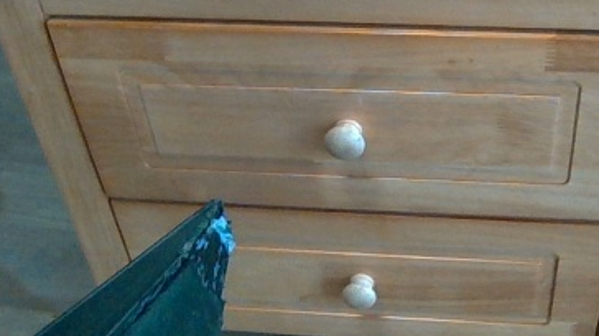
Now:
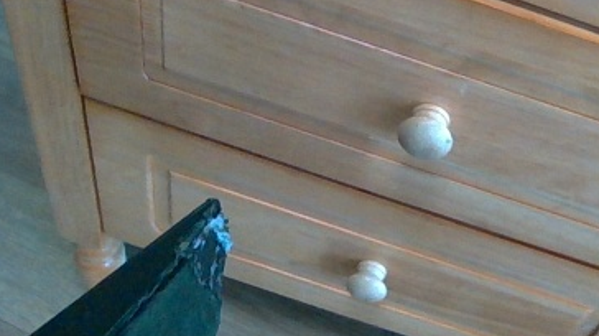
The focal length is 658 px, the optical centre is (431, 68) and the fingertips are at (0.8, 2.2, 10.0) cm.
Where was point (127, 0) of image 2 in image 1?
[121, 109]
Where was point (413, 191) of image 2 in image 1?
[362, 197]
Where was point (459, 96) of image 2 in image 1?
[360, 106]
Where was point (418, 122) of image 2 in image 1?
[334, 131]
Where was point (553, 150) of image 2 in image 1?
[441, 127]
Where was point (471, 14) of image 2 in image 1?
[340, 42]
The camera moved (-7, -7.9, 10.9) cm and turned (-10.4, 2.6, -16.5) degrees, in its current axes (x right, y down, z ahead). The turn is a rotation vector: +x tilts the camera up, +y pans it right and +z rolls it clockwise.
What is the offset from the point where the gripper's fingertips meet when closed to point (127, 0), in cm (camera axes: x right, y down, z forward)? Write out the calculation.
Match in image 1: (121, 109)
Lens distortion: small
With the camera's turn undone = (121, 109) rotated by (10.4, -2.6, 16.5) degrees = (97, -108)
Disparity in y = -108 - 0 = -108 px
Pixels from centre = -108 - 68 = -176 px
Depth = (focal length × move down - pixels from centre × move ahead) / disparity = (658 × (-7.9) - (-176) × 10.9) / (-108) = (-5198.2 - (-1918.4)) / (-108) = -3279.8 / (-108) = 30.4 cm
Right of the camera ≈ -14.2 cm
Down from the camera ≈ -3.2 cm
Offset = (right, down, depth) - fingertips = (-14.2, -3.2, 30.4) - (0.8, 2.2, 10.0) = (-15.0, -5.4, 20.4) cm
Between the fingers? no
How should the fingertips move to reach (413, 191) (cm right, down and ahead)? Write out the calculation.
Match in image 1: (362, 197)
Lens distortion: small
With the camera's turn undone = (362, 197) rotated by (10.4, -2.6, 16.5) degrees = (317, 49)
Disparity in y = 49 - 191 = -142 px
Pixels from centre = 49 - 68 = -19 px
Depth = (focal length × move down - pixels from centre × move ahead) / disparity = (658 × (-7.9) - (-19) × 10.9) / (-142) = (-5198.2 - (-207.1)) / (-142) = -4991.1 / (-142) = 35.1 cm
Right of the camera = (x - centre x) × depth / focal length = (413 - 431) × 35.1 / 658 = -1.0 cm
Down from the camera = (y - centre y) × depth / focal length = (191 - 68) × 35.1 / 658 = 6.6 cm
Offset = (right, down, depth) - fingertips = (-1.0, 6.6, 35.1) - (0.8, 2.2, 10.0) = (-1.8, 4.4, 25.1) cm
Between the fingers? no
